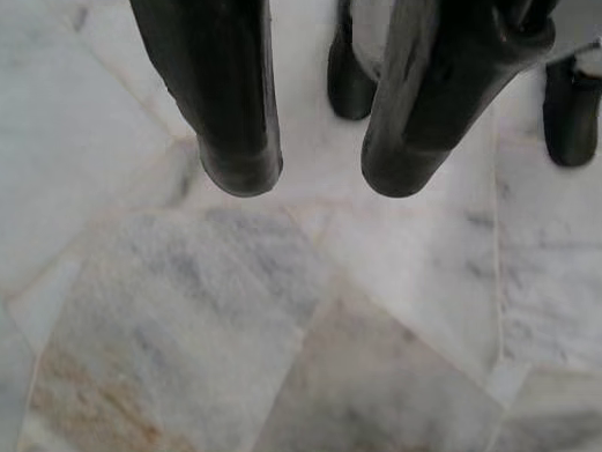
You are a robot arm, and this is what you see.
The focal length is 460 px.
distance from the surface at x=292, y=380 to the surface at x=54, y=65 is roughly 522 mm
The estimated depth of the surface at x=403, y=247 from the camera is 621 mm.
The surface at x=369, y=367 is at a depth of 635 mm.
